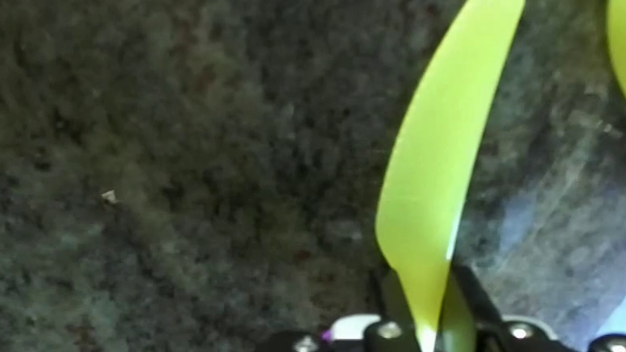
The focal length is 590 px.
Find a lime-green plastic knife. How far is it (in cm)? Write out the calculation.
Position in the image: (453, 117)
Edge pixels: (392, 148), (472, 169)
Apparent span = sqrt((472 - 392)^2 + (169 - 148)^2) = 83 px
True span: about 2.2 cm
Depth = focal length * true span / apparent span = 590 * 2.2 / 83 = 15.6 cm
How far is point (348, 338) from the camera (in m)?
0.131
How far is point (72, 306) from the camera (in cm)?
17.3
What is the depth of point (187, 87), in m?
0.149
